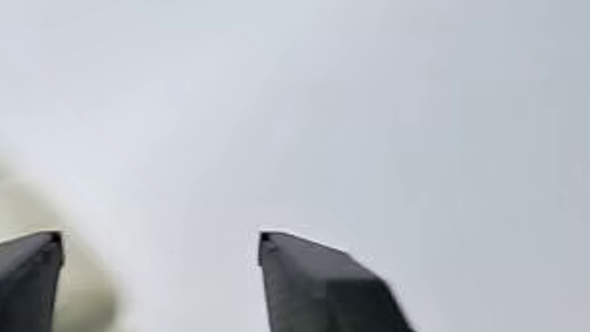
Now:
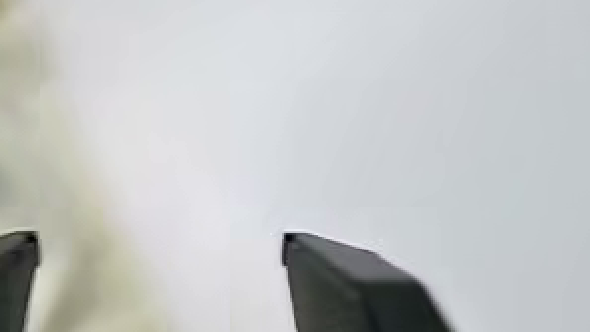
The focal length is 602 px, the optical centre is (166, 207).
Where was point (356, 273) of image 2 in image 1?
on the gripper
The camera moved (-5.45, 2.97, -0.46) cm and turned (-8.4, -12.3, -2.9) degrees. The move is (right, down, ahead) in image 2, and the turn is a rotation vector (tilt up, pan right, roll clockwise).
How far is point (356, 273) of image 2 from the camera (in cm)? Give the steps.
In image 1: it moves with the camera, so can't triangulate
Depth by eye ~ 7.6 cm
